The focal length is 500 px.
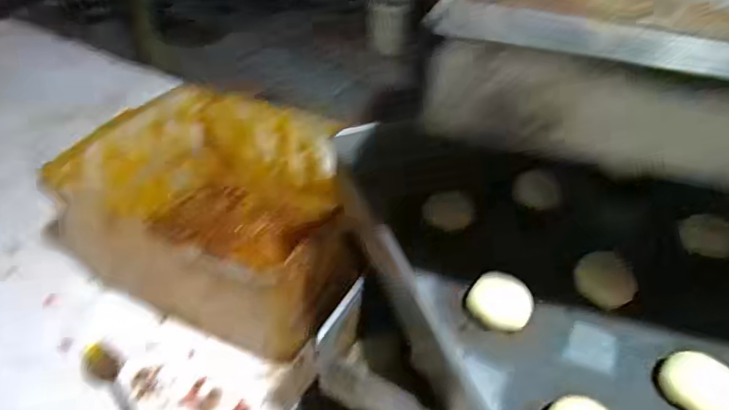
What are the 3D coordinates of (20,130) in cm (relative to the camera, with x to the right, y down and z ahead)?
(-95.7, -20.6, 139.4)

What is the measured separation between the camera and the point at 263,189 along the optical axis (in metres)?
0.83

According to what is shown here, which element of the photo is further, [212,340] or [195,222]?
[195,222]

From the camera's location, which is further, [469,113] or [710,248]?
[710,248]

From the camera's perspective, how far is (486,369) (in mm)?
377

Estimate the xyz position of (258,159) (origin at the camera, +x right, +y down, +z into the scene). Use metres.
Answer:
(-0.174, -0.075, 0.818)

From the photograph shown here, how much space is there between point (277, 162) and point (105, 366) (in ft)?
1.23

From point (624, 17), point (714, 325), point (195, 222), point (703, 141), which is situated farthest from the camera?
point (195, 222)

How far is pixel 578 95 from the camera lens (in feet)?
0.86

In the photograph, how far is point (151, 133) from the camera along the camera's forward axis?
0.76 metres

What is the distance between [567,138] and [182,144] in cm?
67.7

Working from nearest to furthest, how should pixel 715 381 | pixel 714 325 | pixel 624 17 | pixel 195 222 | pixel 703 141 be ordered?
pixel 703 141
pixel 715 381
pixel 714 325
pixel 624 17
pixel 195 222

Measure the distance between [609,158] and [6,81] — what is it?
1615mm

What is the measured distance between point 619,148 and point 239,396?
510mm

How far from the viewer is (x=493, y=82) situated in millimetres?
262

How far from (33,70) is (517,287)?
5.156 ft

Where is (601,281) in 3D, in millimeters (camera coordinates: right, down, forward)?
(198, 64, 419)

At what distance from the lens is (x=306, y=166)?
2.623 feet

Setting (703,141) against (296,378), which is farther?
(296,378)

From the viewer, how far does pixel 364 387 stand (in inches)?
15.38

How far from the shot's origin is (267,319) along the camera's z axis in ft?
1.91

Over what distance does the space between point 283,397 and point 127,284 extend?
0.25m

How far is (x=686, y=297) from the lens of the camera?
0.47 meters
